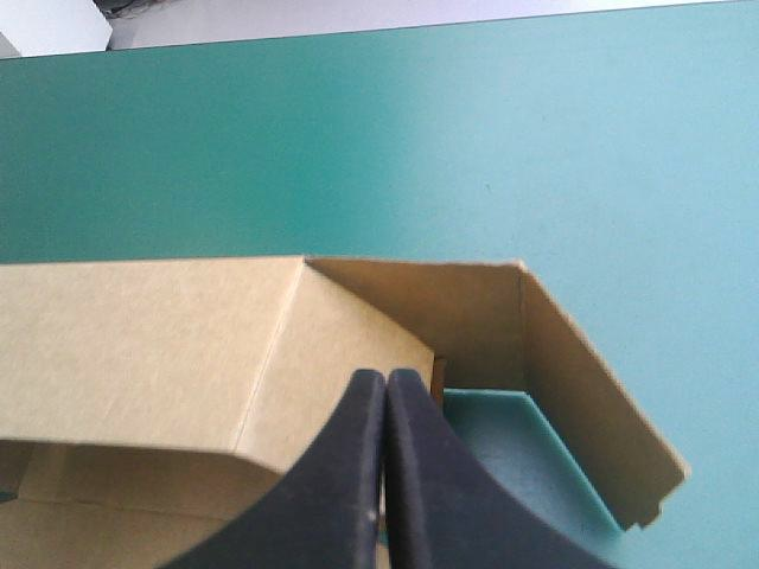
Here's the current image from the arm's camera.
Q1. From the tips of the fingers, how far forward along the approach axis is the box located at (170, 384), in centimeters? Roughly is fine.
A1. 13

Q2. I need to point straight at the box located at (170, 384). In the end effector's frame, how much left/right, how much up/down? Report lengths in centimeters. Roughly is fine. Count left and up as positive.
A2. 10, -8

